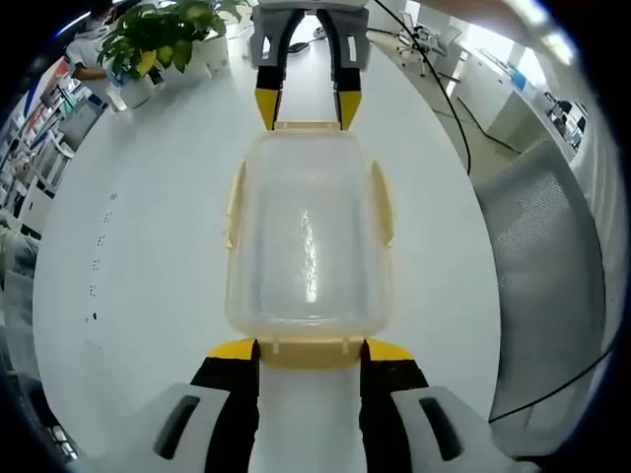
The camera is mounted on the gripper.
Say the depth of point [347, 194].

about 180 mm

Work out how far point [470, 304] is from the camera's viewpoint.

about 190 mm

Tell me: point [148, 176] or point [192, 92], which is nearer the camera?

point [148, 176]

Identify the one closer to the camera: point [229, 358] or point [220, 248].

point [229, 358]

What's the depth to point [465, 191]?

about 242 mm

